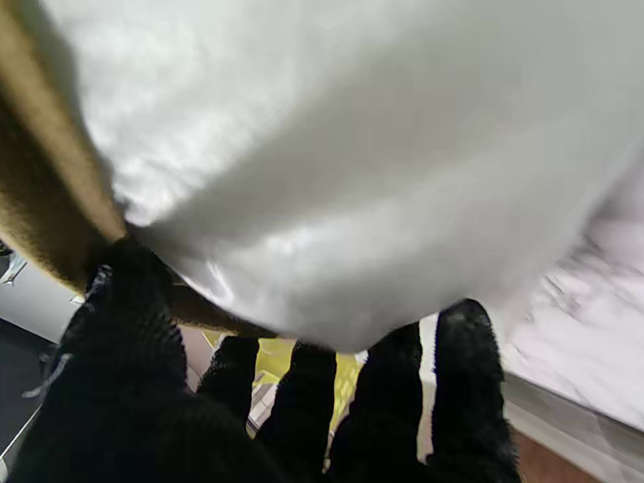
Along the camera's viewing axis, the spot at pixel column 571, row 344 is 31.7 centimeters out.
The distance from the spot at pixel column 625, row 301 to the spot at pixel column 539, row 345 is 13.9 centimeters.
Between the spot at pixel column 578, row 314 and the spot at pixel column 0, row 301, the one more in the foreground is the spot at pixel column 578, row 314.
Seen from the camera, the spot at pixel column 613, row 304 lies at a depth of 24.1 centimeters.
